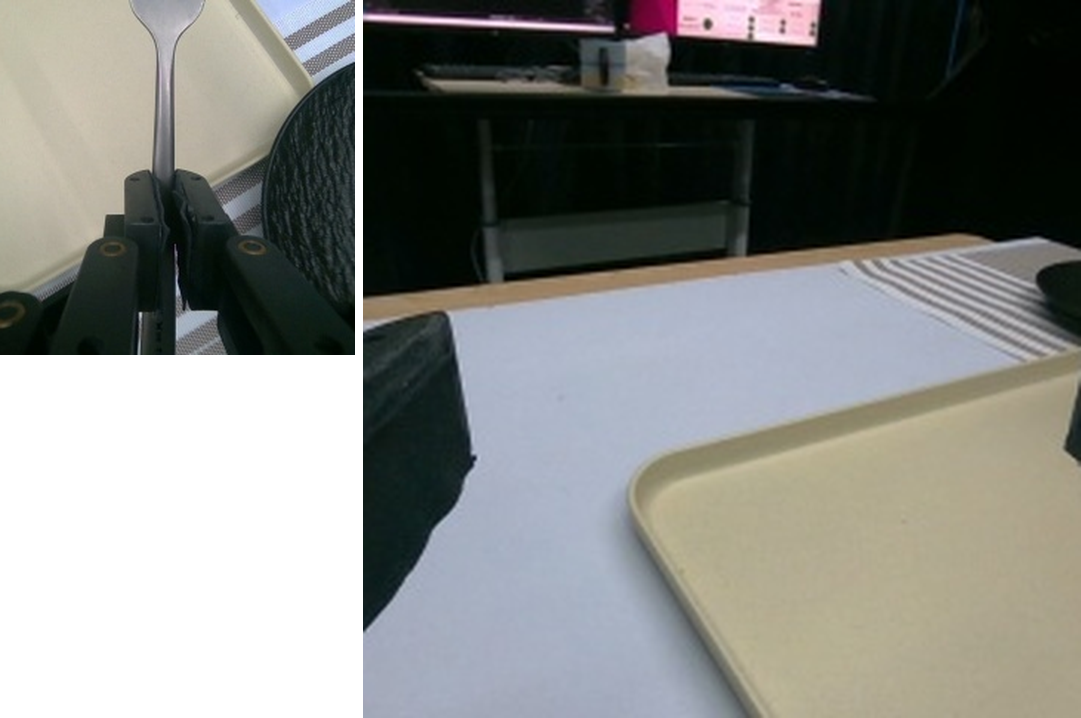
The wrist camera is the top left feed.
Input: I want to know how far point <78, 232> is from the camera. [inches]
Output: Roughly 8.4 in from the viewpoint.
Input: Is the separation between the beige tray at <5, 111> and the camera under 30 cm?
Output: Yes
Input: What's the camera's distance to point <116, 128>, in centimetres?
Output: Maybe 22.7 cm.
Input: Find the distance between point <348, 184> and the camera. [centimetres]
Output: It's roughly 22.0 cm from the lens.
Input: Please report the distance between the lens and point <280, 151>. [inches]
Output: Estimated at 8.2 in.
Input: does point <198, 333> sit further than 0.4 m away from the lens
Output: No
